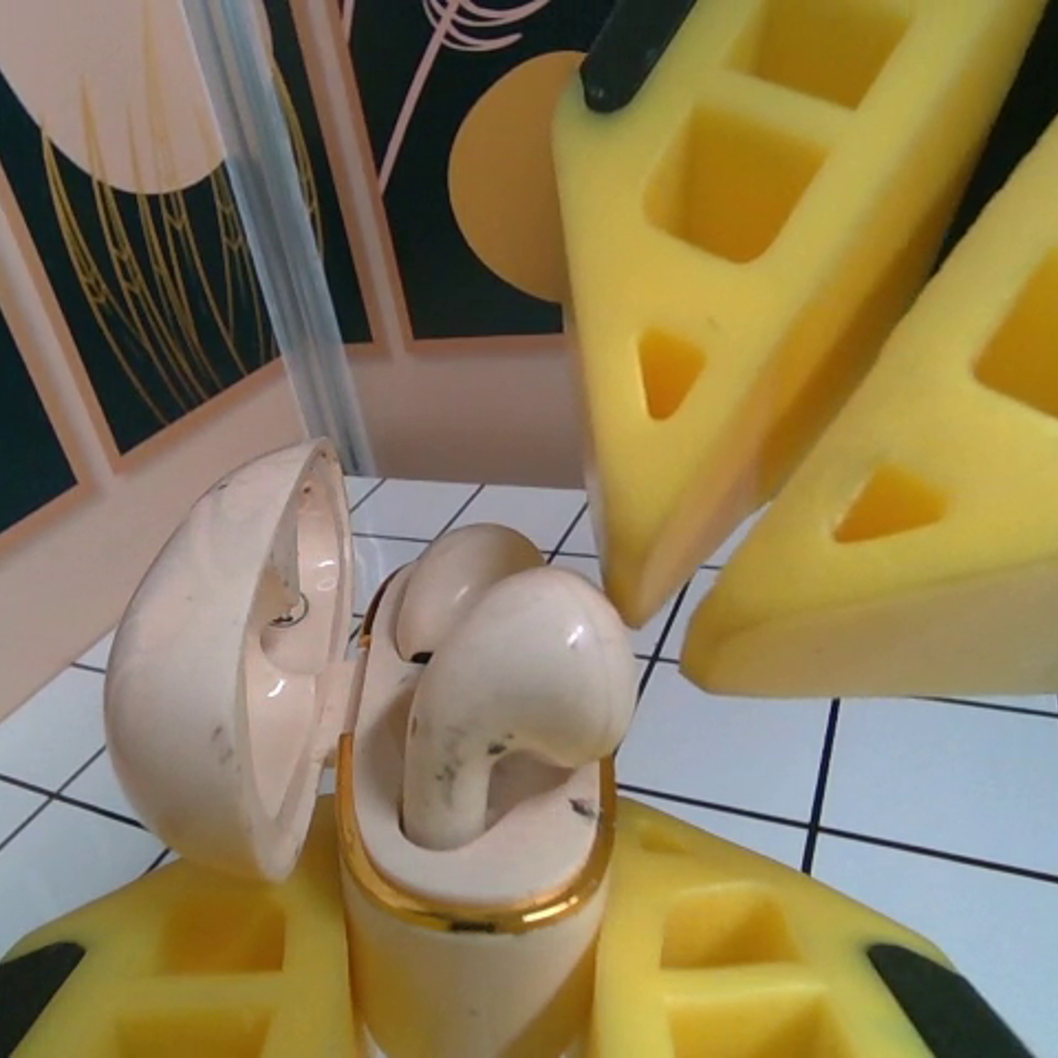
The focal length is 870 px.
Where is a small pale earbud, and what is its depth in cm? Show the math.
Position in the image: (530, 673)
Edge pixels: (407, 759), (622, 626)
Apparent span = √((622 − 407)² + (759 − 626)²) = 253 px
Physical span ≈ 1.8 cm
Depth = focal length × physical span / apparent span = 870 × 1.8 / 253 = 6.2 cm
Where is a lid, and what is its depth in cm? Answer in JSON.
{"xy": [225, 671], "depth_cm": 5.9}
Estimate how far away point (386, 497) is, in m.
0.77
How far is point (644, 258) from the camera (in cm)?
6.3
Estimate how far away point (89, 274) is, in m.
0.62
